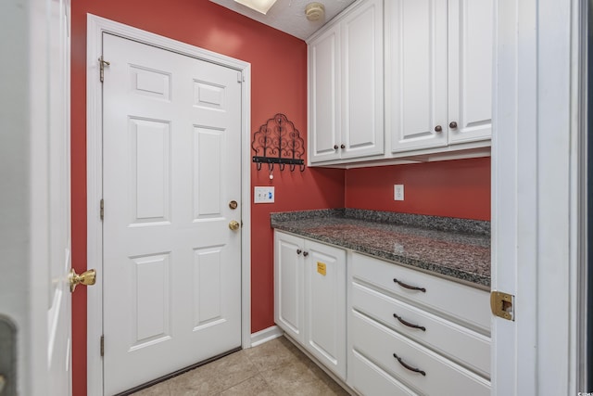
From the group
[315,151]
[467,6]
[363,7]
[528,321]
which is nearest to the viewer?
[528,321]

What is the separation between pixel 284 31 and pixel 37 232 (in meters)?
2.24

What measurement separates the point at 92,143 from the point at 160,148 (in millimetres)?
325

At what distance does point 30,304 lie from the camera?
10.1 inches

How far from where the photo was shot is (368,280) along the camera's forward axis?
1.26m

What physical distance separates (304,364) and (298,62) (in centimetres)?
228

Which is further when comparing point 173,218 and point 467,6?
point 173,218

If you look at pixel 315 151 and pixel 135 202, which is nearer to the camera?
pixel 135 202

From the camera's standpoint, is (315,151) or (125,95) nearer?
(125,95)

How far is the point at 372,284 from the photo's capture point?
1.25 m

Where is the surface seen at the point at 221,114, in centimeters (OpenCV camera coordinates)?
(-51, -57, 176)

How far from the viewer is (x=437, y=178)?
5.56ft

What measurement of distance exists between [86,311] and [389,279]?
157 centimetres

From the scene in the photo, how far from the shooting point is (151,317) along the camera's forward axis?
1.54 metres

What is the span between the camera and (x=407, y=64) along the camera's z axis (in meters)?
1.45

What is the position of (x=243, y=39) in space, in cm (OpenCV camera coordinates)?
(-39, -115, 186)

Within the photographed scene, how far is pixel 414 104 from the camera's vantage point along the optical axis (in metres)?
1.43

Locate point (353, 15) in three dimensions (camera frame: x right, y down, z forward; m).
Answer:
(0.38, -1.22, 1.72)

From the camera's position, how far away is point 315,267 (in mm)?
1589

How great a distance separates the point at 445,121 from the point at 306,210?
120 cm

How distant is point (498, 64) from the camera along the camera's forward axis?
533 mm

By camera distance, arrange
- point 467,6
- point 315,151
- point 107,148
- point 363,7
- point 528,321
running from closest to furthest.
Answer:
point 528,321, point 467,6, point 107,148, point 363,7, point 315,151

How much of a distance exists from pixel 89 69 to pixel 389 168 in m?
1.97
